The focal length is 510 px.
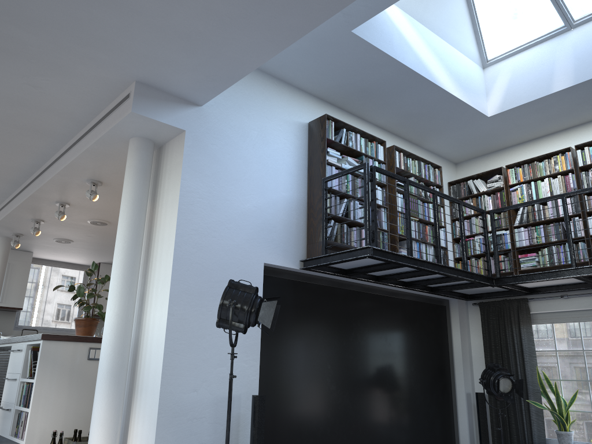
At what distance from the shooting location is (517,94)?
245 inches

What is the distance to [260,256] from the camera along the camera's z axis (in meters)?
5.01

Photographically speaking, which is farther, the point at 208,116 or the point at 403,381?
the point at 403,381

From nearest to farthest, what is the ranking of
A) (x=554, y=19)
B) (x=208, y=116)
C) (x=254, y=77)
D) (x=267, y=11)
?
1. (x=267, y=11)
2. (x=208, y=116)
3. (x=254, y=77)
4. (x=554, y=19)

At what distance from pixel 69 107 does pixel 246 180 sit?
1.88 meters

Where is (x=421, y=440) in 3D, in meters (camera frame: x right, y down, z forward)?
(1.50, 2.86, 6.12)

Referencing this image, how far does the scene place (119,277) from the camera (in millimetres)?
4487

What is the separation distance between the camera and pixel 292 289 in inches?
210

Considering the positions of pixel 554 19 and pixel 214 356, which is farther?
pixel 554 19

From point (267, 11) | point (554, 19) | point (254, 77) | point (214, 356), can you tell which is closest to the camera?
point (267, 11)

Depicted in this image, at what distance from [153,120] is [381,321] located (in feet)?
11.5

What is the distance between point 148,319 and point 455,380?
4.39m

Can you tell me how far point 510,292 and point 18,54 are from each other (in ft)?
20.3

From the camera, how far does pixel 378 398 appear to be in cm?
581

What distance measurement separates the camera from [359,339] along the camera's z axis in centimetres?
582

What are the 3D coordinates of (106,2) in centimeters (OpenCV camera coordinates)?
(-133, -139, 358)

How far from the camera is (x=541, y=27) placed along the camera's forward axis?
6.05 m

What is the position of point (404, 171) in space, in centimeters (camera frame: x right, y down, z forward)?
(137, -38, 647)

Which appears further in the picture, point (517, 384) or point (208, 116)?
point (517, 384)

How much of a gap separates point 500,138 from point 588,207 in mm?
1505

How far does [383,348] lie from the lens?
6.04m

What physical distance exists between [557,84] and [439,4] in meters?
1.64

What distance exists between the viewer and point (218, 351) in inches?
176
